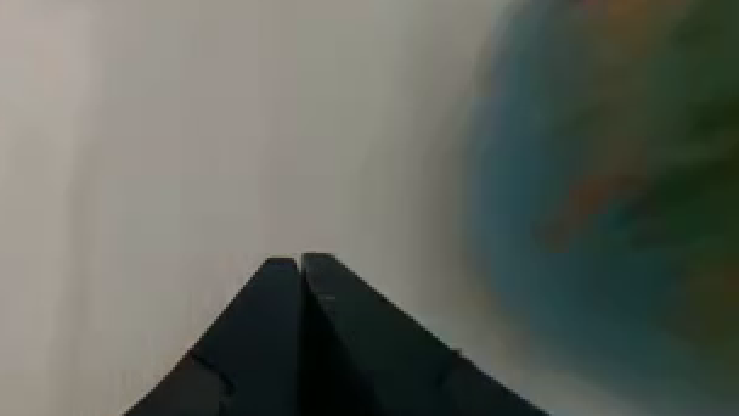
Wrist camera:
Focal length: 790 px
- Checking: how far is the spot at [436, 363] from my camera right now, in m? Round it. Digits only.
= 0.08
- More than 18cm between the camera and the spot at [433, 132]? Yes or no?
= yes
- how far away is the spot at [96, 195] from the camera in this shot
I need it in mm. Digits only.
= 274
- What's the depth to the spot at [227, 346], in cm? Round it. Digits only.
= 8
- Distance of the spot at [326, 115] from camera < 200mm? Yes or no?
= no
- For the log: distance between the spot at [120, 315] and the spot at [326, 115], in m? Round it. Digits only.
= 0.11
